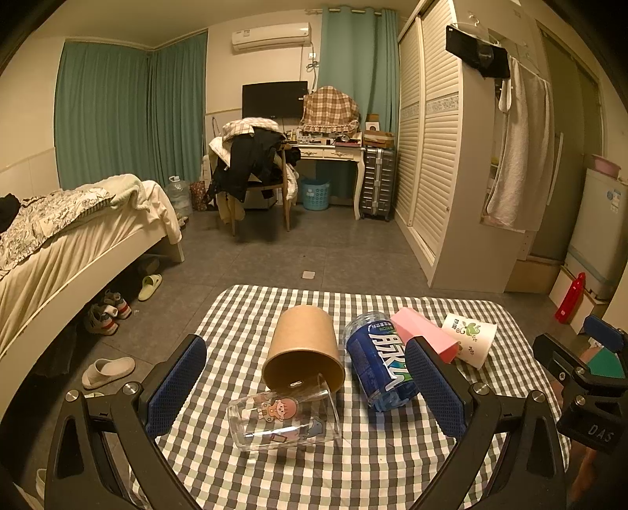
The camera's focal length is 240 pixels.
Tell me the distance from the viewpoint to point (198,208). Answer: Approximately 253.1 centimeters.
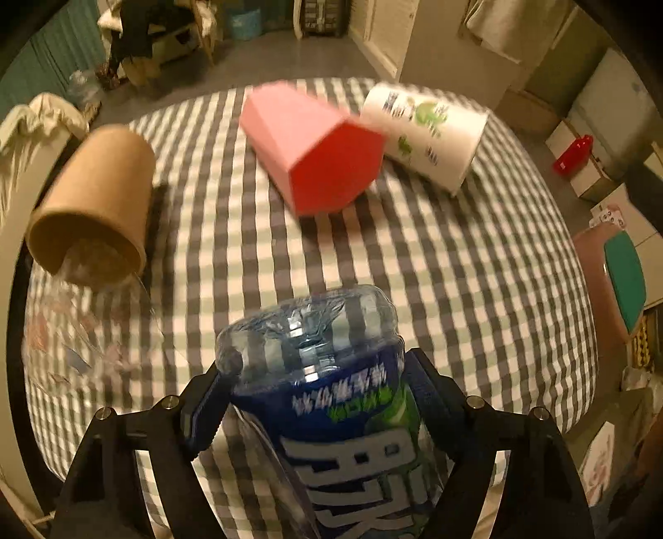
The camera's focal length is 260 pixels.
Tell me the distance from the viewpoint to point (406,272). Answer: Approximately 14.8 centimeters.
